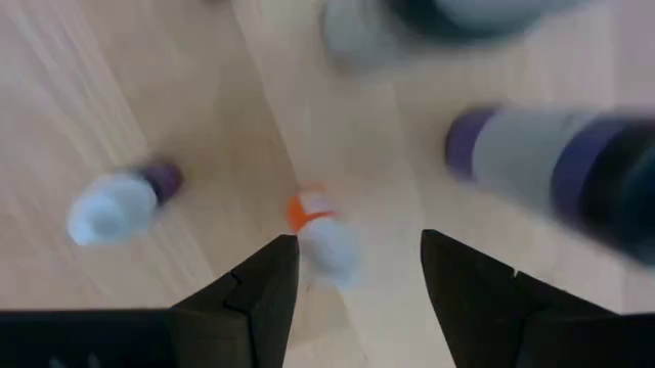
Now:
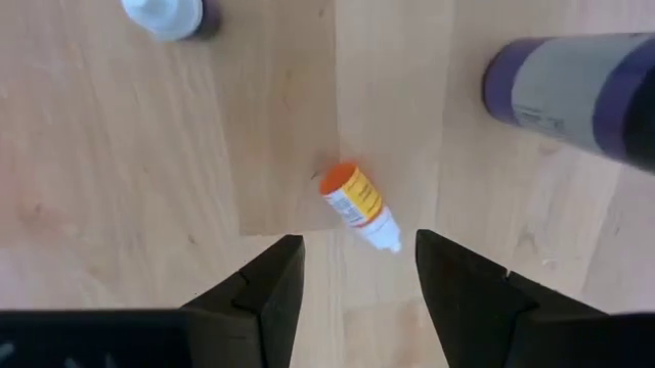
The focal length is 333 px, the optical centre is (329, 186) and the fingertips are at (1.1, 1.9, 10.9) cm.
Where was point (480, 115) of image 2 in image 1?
[447, 176]
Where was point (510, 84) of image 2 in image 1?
[469, 152]
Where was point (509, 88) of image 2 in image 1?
[469, 156]
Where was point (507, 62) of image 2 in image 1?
[461, 131]
